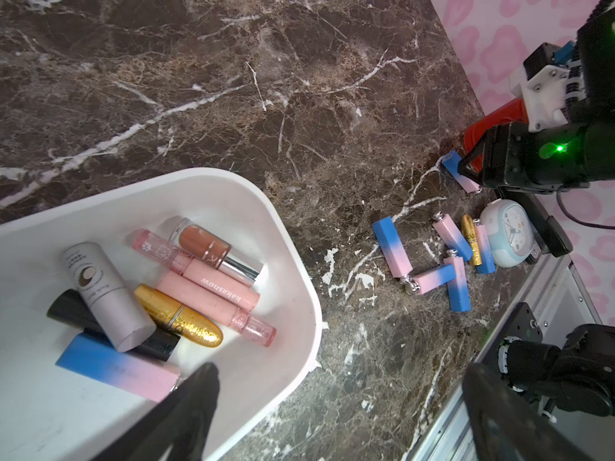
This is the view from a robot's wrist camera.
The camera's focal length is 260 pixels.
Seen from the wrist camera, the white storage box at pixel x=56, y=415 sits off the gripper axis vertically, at nine centimetres down.
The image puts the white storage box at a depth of seventeen centimetres.
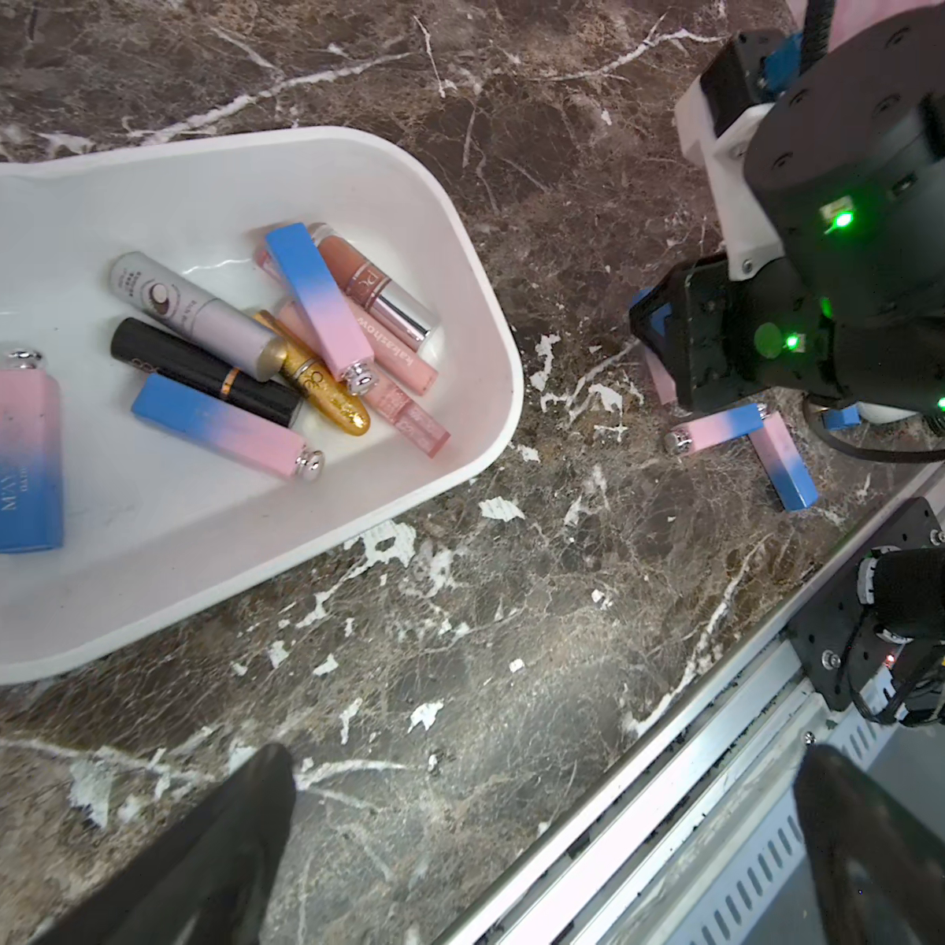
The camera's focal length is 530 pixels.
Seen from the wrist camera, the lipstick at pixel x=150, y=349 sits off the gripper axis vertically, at three centimetres up.
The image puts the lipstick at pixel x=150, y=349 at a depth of twenty-four centimetres.
